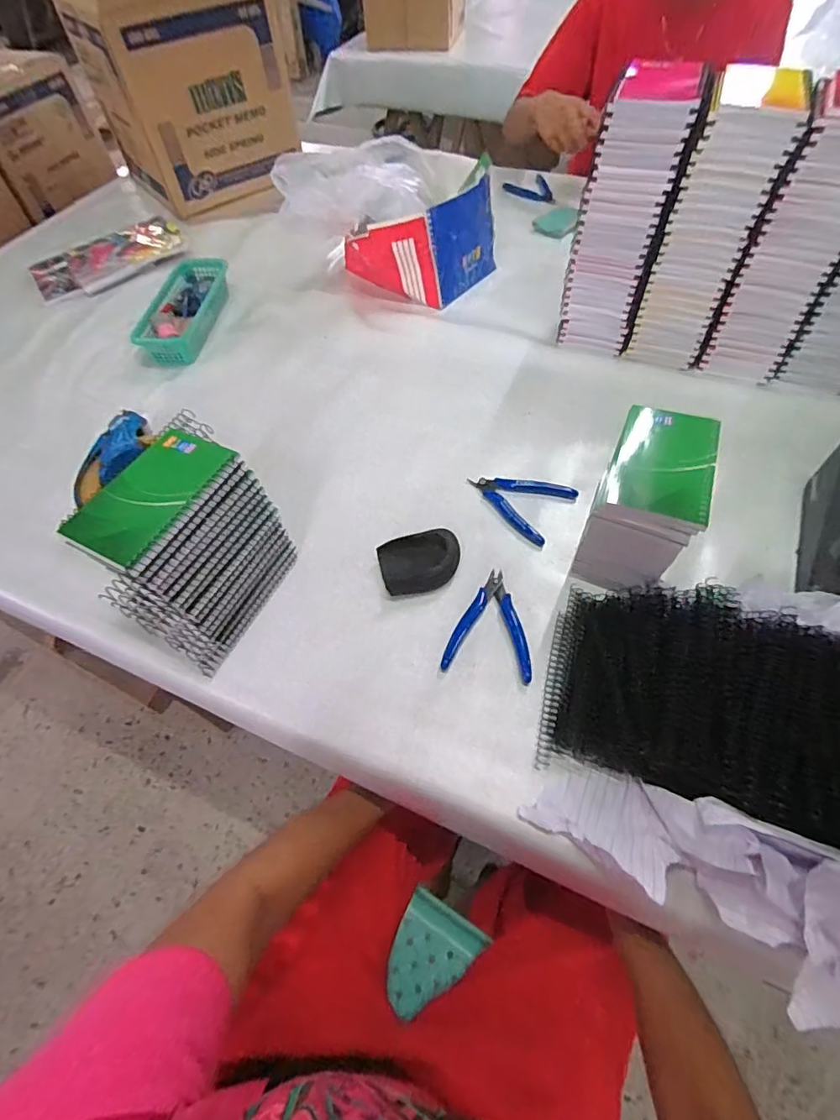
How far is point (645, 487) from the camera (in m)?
0.470
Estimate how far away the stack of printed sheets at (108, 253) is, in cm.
92.5
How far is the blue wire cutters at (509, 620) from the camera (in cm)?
50.8
